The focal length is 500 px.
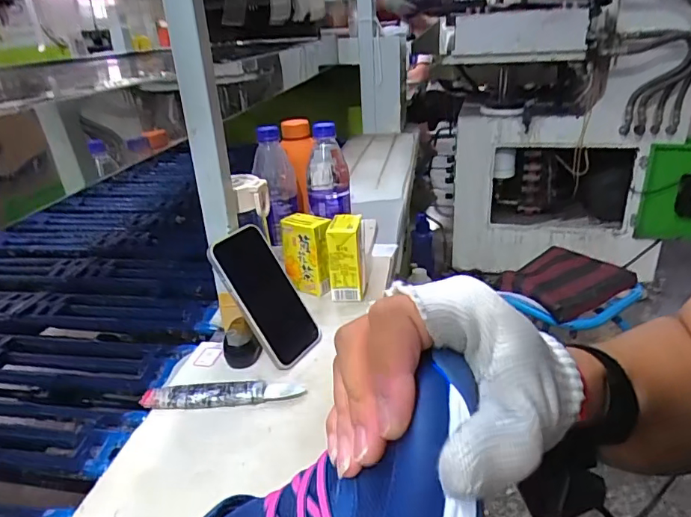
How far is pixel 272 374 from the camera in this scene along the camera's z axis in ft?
1.847

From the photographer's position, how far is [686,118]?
5.624ft

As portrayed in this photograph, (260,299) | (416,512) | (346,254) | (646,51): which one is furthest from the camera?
(646,51)

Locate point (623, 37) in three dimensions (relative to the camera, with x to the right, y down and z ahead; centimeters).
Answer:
(90.9, -72.3, 164.7)

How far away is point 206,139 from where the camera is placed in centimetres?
51.8

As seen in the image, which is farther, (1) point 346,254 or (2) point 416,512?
(1) point 346,254

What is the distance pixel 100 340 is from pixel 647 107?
5.830 ft

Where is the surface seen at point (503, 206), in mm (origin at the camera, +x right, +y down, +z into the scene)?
(663, -218, 2109)

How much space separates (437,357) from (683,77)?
1859 millimetres

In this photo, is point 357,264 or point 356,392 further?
point 357,264

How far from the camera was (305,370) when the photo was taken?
1.837 feet

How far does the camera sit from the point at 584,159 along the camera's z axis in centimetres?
188.5

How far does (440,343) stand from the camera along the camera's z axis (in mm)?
215

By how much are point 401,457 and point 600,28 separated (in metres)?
1.834

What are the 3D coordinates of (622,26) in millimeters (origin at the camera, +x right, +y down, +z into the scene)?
(903, -757, 1641)

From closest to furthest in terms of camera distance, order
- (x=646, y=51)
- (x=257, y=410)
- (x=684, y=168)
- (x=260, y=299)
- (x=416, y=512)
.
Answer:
(x=416, y=512), (x=257, y=410), (x=260, y=299), (x=646, y=51), (x=684, y=168)

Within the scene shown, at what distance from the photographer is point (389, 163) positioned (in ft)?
4.536

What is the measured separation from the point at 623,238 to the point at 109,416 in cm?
187.1

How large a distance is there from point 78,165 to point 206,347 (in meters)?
0.256

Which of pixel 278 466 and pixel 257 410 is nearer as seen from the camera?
pixel 278 466

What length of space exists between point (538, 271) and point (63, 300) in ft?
3.285

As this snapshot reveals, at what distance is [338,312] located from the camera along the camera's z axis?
26.39 inches

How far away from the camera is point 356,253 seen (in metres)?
0.657
